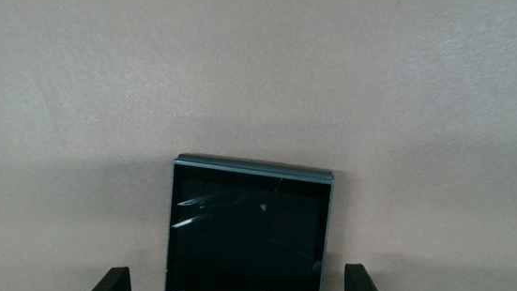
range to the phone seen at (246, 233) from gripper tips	0.9 in.
